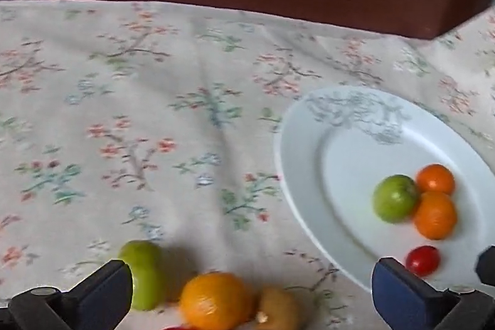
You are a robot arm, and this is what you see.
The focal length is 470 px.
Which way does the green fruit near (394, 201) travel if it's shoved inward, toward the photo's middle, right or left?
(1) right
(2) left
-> 2
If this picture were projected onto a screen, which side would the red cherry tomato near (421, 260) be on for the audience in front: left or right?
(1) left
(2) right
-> 2
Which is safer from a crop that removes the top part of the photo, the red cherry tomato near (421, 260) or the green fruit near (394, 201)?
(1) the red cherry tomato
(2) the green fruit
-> 1
